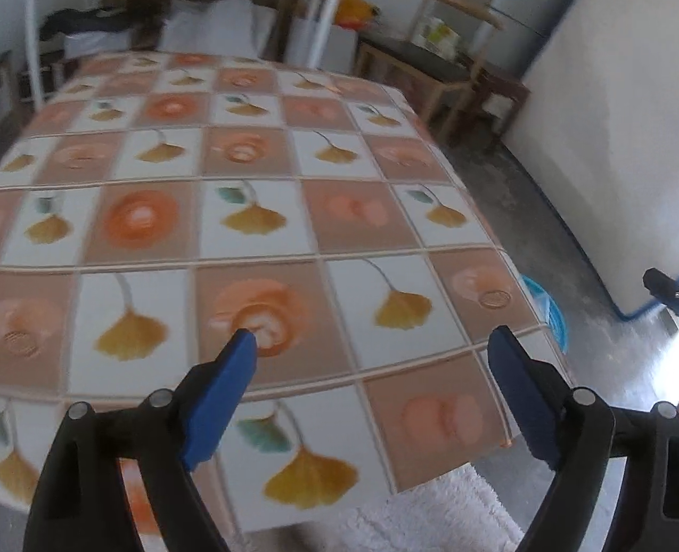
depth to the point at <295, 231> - 0.267 meters
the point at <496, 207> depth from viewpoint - 1.259 meters
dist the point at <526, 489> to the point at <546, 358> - 0.641 meters
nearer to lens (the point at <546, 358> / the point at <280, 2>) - the point at <546, 358>
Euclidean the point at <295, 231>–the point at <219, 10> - 1.389 meters
